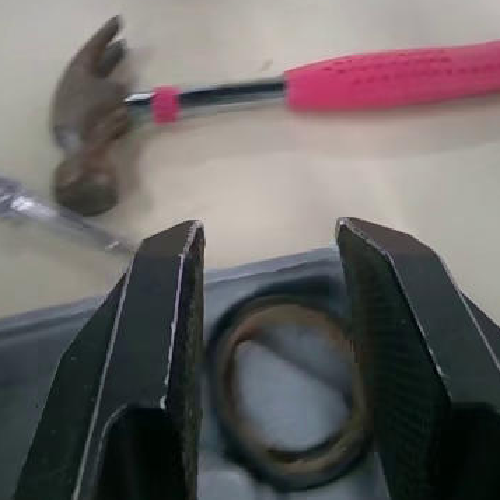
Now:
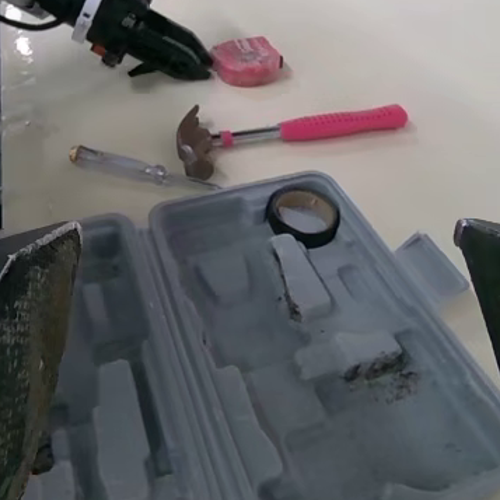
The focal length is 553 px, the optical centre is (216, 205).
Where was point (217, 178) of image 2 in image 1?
[127, 210]
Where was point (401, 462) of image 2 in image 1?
out of view
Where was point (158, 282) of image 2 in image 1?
out of view
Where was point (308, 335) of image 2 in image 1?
out of view
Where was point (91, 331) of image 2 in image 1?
out of view
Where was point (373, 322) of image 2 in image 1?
out of view
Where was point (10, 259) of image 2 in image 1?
on the gripper
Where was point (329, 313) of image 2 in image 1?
out of view
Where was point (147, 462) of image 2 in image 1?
out of view
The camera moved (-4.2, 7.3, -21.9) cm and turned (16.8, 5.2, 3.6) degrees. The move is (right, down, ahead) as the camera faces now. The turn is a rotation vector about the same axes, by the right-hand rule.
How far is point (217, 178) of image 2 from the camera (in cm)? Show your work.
Match in image 1: (127, 210)
Lens distortion: small
Corrected for the turn = (127, 210) rotated by (-16.8, -5.2, -3.6) degrees = (74, 387)
Parallax in y = 387 - 178 = 209 px
Pixels from centre = 387 - 205 = 182 px
Depth = (focal length * move down - pixels from centre * move ahead) / parallax = (553 * 7.3 - 182 * (-21.9)) / 209 = (4036.9 - (-3985.8)) / 209 = 8022.7 / 209 = 38.4 cm
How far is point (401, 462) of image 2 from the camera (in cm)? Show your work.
Match in image 1: out of view, so can't triangulate
Depth ~ 22.8 cm
